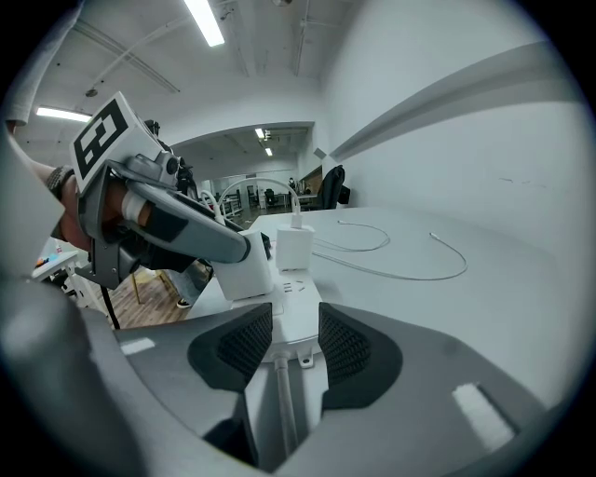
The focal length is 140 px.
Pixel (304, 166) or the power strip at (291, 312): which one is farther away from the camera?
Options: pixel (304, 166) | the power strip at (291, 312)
pixel (304, 166)

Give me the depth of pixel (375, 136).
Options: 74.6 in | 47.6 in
47.6 in

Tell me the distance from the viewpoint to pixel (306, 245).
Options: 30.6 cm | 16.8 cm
16.8 cm

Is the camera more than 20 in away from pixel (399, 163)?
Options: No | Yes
Yes

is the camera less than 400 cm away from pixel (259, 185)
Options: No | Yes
No

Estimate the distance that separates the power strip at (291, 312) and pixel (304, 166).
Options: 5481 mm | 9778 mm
5481 mm

